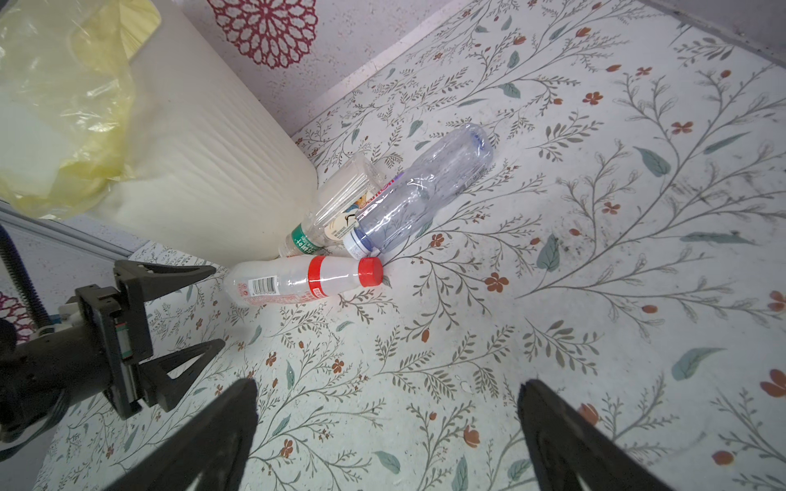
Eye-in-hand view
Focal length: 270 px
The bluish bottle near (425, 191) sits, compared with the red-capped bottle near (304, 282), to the right in the photo.
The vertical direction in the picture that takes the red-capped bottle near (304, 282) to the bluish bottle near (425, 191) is up.
